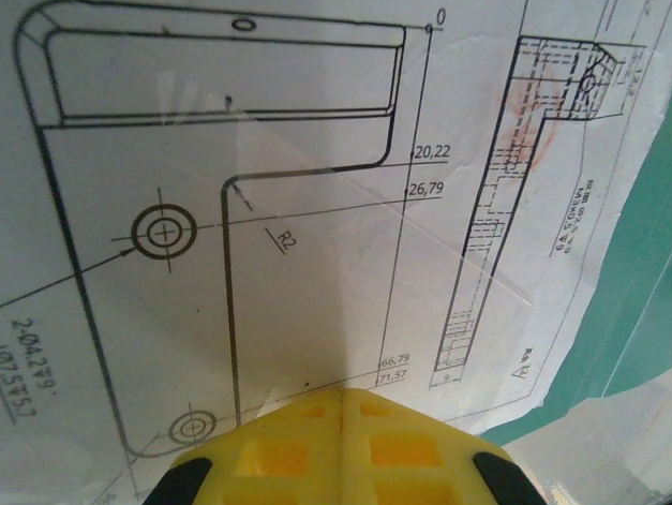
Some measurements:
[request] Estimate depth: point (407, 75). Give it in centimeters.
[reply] about 6.2 centimeters
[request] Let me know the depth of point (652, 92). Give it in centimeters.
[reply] about 8.6 centimeters
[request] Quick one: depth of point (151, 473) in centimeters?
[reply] about 8.1 centimeters
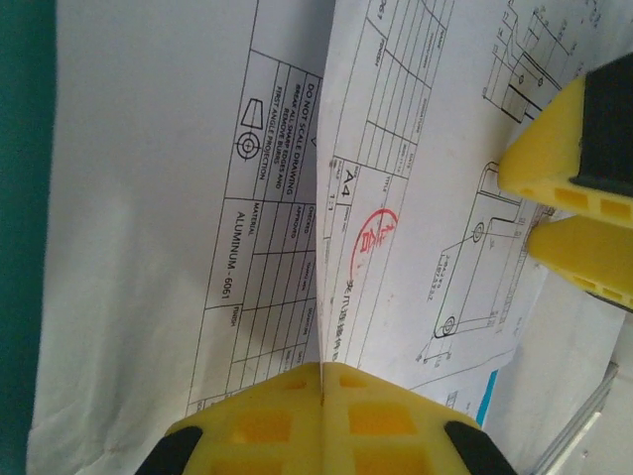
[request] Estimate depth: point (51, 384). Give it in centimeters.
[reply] about 7.6 centimeters
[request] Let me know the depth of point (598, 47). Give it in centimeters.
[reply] about 16.9 centimeters
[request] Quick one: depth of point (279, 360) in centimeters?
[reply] about 10.8 centimeters
